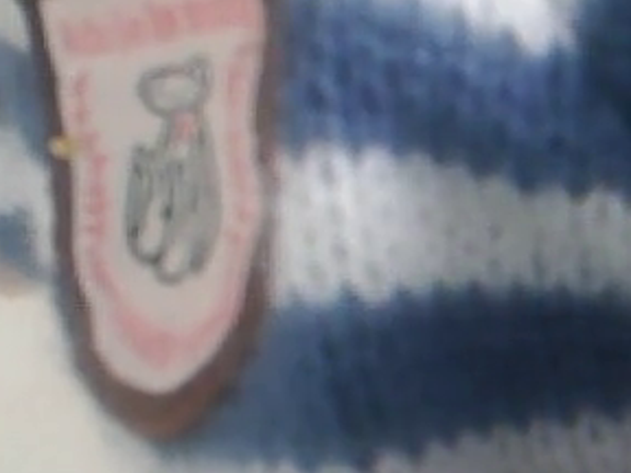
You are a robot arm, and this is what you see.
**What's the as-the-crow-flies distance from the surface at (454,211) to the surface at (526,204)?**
0.2 inches

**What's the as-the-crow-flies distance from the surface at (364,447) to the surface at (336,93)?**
1.0 inches

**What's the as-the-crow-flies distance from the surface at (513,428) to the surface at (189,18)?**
1.6 inches

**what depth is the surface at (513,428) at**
3.1 inches

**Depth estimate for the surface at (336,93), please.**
3.1 inches

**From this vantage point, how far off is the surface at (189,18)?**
3.4 inches

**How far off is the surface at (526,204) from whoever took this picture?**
3.1 inches

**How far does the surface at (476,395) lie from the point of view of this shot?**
3.1 inches

